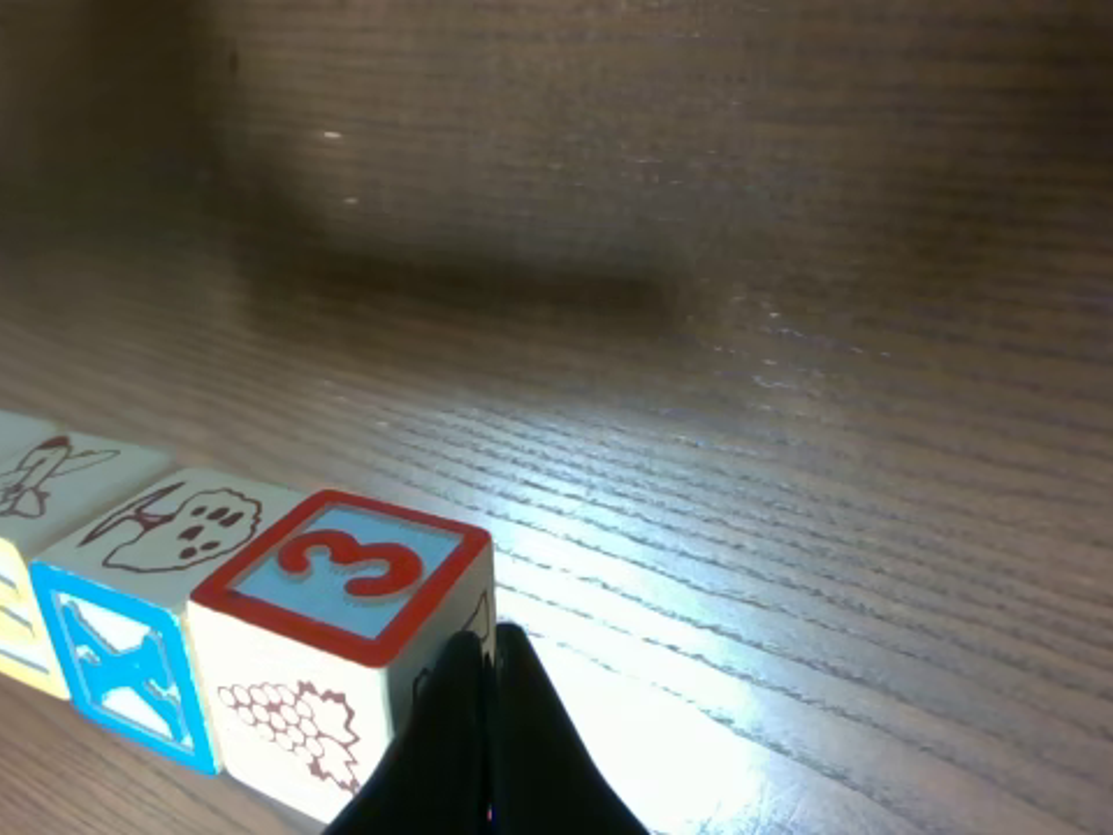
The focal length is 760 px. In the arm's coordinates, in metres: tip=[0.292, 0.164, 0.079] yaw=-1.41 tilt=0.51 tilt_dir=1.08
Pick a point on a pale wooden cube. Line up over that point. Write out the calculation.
Pale wooden cube: at (330, 611)
Going straight down, the gripper lands at: (625, 520)
Error right in the picture ≈ -0.015 m
Error up in the picture ≈ 0.010 m, after correcting for the viewing angle (in raw pixels, the point is below the landing spot)
Picture right, in the arm's axes = (cos(yaw), sin(yaw)) = (cos(-1.41), sin(-1.41)) = (0.160, -0.987)
Picture up, in the arm's axes = (-sin(yaw), cos(yaw)) = (0.987, 0.160)
Move = error right * picture right + error up * picture up = -0.015 * (0.160, -0.987) + 0.010 * (0.987, 0.160) = (0.007, 0.016) m
New position = tip + move = (0.292, 0.164) + (0.007, 0.016) = (0.299, 0.180) m
Distance to move = sqrt(0.007^2 + 0.016^2) = 0.017 m
Already lined up (within 0.02 m)? 0.017 < 0.02, so yes
